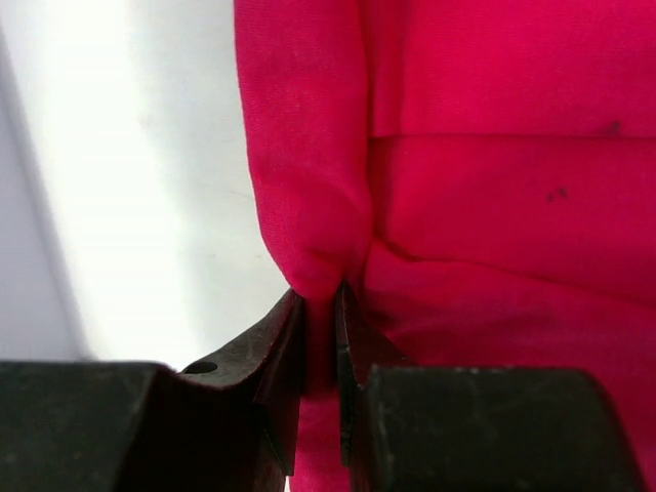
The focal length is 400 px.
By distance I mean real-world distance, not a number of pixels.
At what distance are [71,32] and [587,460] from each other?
1.088 feet

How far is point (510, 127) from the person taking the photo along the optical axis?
95 millimetres

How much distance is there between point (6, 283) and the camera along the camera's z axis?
0.442 metres

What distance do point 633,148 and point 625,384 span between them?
55 mm

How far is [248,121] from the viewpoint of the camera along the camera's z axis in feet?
0.390

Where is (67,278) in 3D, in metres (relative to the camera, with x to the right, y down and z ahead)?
(-0.299, 0.038, 0.442)

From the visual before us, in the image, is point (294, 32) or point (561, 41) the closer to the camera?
point (561, 41)

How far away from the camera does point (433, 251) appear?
117mm

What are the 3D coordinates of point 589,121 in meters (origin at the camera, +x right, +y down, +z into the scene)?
(0.054, -0.026, 0.085)

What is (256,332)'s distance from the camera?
97 millimetres

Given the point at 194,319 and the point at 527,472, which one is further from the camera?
the point at 194,319

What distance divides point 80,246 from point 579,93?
40.9 cm

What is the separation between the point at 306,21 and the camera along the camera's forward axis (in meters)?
0.108

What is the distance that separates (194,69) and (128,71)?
0.219 feet

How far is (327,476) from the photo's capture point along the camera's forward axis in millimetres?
141

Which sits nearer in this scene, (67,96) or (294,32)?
(294,32)

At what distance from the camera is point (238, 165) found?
17.6 centimetres

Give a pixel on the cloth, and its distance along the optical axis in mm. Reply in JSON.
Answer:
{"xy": [319, 257], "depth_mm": 124}
